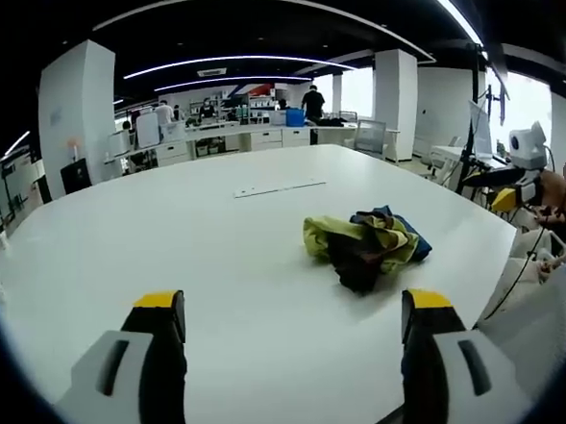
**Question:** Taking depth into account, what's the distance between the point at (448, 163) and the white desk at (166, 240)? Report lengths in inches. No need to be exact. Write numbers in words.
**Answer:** one hundred inches

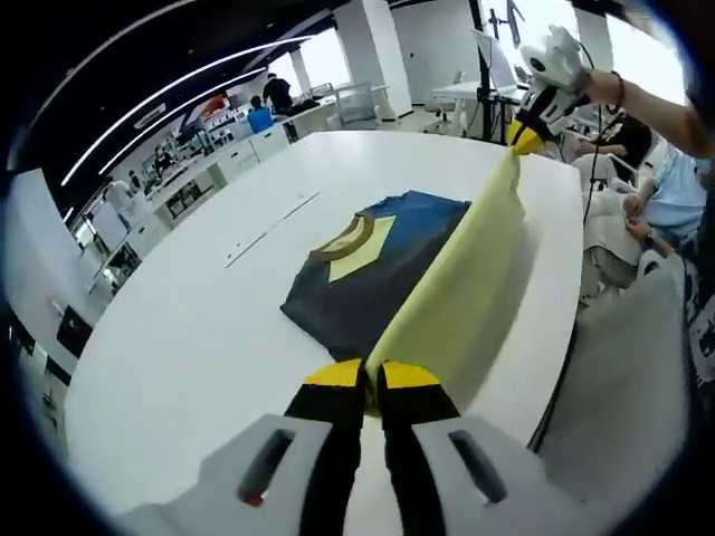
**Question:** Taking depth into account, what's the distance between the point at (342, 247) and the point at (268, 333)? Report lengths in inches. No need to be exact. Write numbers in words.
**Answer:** seven inches

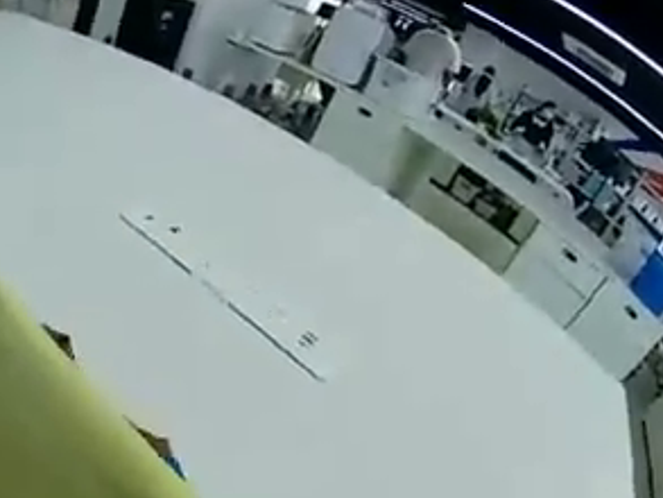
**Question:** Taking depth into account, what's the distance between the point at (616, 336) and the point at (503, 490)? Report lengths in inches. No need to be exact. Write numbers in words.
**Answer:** seventy-eight inches

